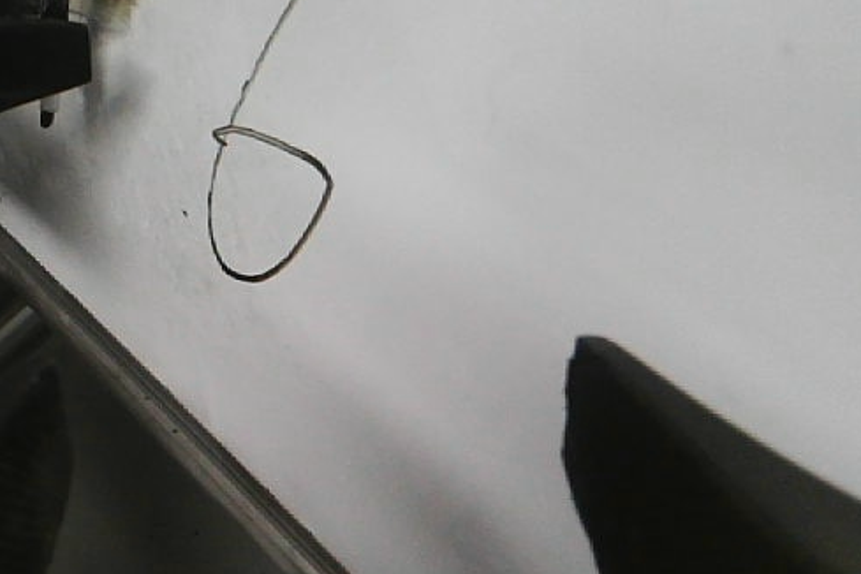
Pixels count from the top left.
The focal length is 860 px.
Do you need to move left to be aligned with the whiteboard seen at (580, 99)? Answer yes or no. no
How much does the wrist need to advance for the fingertips to be even with the whiteboard, in mm? around 107mm
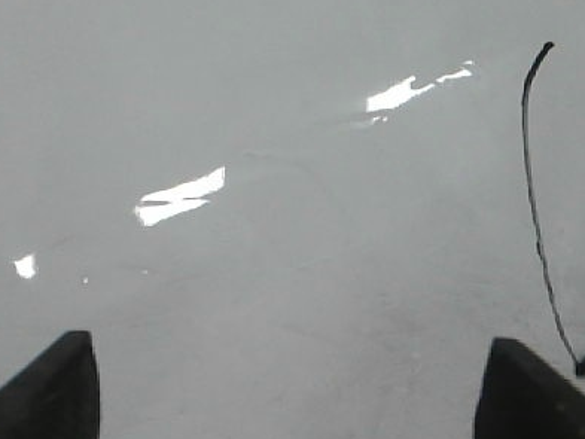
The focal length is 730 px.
Do you need to move left to be aligned with the short thin dark scratch seen at (530, 78)? Answer yes or no. no
How much does the wrist need to advance for the fingertips to be even with the short thin dark scratch seen at (530, 78), in mm? around 155mm
